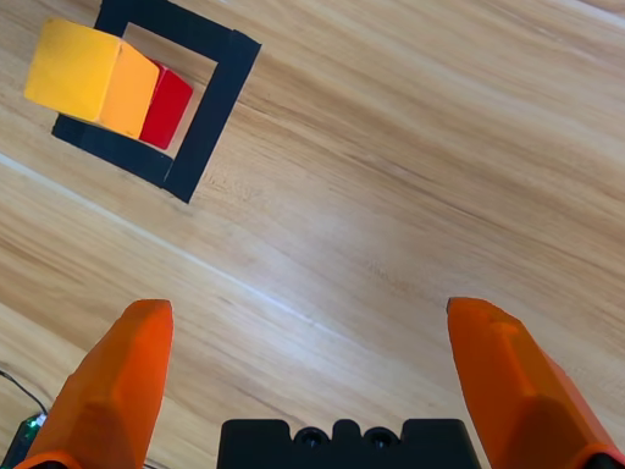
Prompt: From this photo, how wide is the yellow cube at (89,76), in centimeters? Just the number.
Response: 3.7

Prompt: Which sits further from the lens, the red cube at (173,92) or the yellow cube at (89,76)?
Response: red cube

